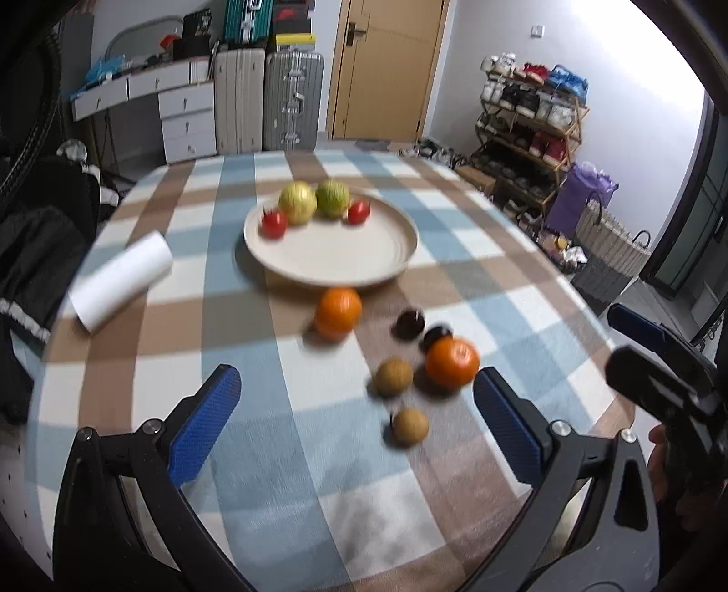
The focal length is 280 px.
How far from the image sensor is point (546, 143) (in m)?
1.113

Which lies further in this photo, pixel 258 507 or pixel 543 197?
pixel 543 197

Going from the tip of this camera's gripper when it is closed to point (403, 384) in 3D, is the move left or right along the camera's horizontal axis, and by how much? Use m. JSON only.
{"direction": "right", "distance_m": 0.034}

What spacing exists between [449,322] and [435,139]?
259.7 cm

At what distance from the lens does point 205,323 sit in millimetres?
223

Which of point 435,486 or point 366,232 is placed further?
point 366,232

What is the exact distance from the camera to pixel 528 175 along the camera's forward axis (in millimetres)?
1366

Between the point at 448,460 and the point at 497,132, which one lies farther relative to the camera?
the point at 497,132

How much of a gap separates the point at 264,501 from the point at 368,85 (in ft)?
8.289

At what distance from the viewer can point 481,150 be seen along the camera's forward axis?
5.401 ft

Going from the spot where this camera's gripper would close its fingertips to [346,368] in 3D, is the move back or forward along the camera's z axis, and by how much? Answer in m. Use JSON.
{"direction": "forward", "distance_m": 0.084}

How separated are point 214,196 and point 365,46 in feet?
7.118

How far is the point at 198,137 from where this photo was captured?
132.6cm

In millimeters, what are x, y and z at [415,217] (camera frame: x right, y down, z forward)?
(88, -102, 403)

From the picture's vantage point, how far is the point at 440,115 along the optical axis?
7.109 ft

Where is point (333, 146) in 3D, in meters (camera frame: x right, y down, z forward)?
(-0.178, -1.104, 2.022)

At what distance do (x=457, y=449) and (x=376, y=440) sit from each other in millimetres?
61

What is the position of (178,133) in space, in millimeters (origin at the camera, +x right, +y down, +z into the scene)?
(-1064, -915, 1242)

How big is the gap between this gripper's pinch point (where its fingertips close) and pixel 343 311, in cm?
8.1

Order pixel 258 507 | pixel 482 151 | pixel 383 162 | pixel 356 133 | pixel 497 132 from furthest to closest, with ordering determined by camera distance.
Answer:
pixel 356 133 → pixel 482 151 → pixel 497 132 → pixel 383 162 → pixel 258 507

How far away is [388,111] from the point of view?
2.131 metres

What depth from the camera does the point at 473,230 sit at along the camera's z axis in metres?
0.405

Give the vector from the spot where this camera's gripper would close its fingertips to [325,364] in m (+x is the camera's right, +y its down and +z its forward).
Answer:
(-0.024, 0.026, 0.084)

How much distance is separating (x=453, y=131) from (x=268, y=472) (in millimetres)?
2596

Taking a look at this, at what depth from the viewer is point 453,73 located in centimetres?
183.4

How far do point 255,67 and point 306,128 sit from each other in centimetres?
53.6

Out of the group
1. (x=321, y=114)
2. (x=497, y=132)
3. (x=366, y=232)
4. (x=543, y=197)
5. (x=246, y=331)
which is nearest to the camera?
(x=246, y=331)
